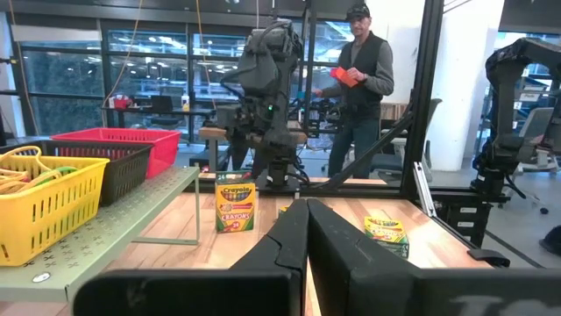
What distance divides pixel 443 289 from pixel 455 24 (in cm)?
429.6

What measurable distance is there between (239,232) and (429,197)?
18.94 inches

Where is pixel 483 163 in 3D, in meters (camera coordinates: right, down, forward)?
(0.580, 0.007, 0.813)

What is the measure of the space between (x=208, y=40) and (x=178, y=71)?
55.1 cm

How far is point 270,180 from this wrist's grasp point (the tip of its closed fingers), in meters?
0.67

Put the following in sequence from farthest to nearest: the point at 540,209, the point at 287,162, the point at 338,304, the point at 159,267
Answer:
the point at 540,209 → the point at 287,162 → the point at 159,267 → the point at 338,304

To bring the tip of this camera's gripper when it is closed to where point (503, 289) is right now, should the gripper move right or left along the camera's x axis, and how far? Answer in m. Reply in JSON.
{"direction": "right", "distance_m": 0.018}

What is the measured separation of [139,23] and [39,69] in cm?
140.7

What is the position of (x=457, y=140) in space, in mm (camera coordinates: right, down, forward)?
(2187, -264, 3536)

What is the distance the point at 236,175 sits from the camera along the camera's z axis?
1.848 feet

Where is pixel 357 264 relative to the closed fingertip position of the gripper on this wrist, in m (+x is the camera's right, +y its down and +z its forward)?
(0.006, 0.003, -0.050)

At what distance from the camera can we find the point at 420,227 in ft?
2.04

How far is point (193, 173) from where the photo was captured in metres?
0.46

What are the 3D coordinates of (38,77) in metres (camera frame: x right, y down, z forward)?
(-3.119, -1.063, 3.583)

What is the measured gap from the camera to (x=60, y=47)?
11.660 ft

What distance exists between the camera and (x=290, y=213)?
0.09 m

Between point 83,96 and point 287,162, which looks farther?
point 83,96

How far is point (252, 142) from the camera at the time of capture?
0.58m

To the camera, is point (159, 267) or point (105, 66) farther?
point (105, 66)

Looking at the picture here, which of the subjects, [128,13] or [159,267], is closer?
[159,267]

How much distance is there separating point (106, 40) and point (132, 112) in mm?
956

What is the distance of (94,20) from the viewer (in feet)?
11.58

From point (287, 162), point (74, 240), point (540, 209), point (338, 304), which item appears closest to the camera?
point (338, 304)

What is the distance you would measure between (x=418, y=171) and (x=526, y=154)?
299mm

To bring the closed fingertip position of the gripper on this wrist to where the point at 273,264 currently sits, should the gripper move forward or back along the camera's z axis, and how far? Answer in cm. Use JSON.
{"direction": "back", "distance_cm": 5.0}

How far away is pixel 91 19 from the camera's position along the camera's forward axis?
3525 millimetres

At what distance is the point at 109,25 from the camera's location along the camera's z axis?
355.1cm
